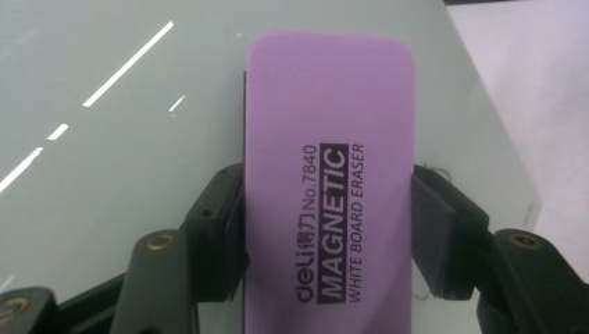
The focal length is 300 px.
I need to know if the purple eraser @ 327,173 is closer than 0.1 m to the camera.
Yep.
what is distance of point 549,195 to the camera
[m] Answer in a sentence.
Point 549,195 sits about 0.249 m away.
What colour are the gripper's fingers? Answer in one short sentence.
The gripper's fingers are black.
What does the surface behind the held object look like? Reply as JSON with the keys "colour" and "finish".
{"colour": "pale grey", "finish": "glossy"}
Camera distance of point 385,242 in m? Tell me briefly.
0.086 m.
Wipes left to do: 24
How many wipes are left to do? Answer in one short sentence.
There are 24 wipes left to do.
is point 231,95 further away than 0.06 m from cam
Yep.
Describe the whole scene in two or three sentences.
A purple magnetic whiteboard eraser with dark printed text sits between two black gripper fingers. Behind it is a smooth, pale, glossy surface with bright streaks of reflected light on the left. A lighter whitish area is visible at the right.
